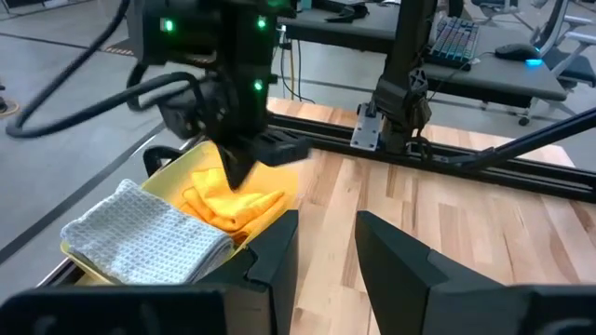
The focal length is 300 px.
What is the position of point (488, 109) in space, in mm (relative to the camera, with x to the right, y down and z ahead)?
(1567, -514, 2494)

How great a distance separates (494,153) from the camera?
524mm

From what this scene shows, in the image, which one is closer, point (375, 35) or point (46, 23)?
point (375, 35)

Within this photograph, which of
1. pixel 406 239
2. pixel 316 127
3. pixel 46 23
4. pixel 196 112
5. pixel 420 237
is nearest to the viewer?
pixel 406 239

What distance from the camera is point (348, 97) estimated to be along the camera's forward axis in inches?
100.64

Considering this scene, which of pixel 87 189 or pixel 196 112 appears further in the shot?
pixel 87 189

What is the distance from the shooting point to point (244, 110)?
29.5 centimetres

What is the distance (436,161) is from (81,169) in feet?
6.48

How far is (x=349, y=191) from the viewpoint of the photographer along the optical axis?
0.52 metres

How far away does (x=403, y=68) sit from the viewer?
464mm

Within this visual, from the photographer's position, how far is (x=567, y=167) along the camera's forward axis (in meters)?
0.55

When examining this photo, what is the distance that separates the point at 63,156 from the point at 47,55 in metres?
1.83

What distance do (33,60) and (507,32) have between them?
147.57 inches

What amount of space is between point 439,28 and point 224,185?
3.080 ft

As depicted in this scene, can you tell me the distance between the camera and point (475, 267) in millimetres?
405

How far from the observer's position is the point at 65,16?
3.88 metres

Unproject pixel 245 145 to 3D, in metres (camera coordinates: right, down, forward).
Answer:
(-0.055, -0.025, 0.300)
